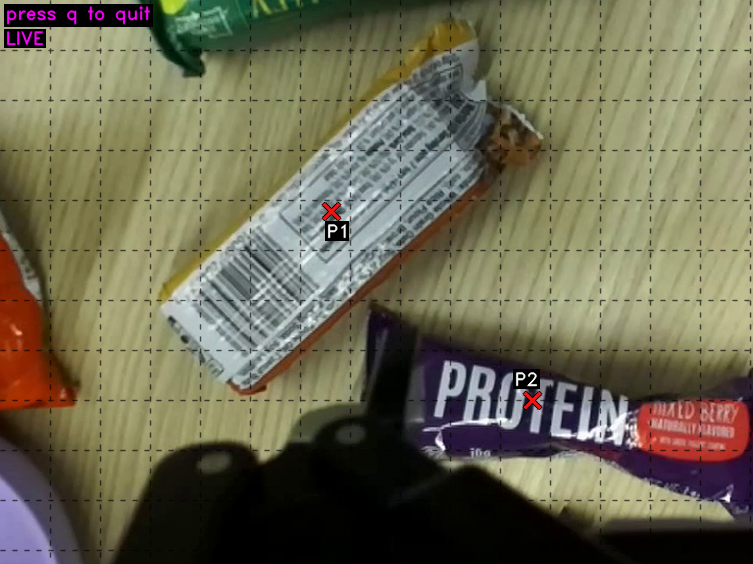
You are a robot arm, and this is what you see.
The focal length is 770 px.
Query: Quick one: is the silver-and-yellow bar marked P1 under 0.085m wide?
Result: Yes.
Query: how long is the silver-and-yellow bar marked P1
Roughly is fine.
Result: I'd put the silver-and-yellow bar marked P1 at 0.12m.
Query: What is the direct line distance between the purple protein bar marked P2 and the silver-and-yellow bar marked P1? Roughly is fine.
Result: About 0.08m.
